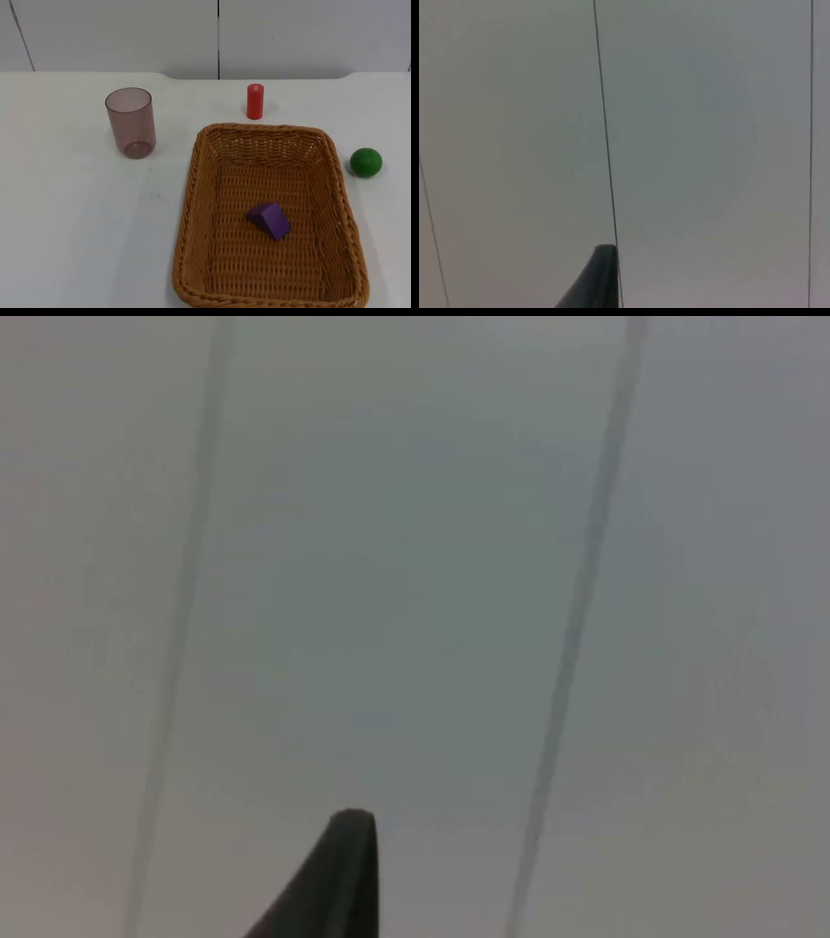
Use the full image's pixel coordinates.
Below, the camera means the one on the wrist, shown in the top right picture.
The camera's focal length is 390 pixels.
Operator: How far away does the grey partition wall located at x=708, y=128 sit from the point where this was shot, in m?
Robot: 0.559 m
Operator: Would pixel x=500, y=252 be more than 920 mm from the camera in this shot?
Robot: No
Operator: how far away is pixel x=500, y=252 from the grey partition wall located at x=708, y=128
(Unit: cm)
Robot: 38.6 cm
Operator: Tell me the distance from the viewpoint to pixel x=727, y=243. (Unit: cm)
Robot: 59.4 cm
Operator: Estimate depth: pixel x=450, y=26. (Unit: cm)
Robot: 57.2 cm
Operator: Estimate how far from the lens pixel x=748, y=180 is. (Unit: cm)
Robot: 57.0 cm
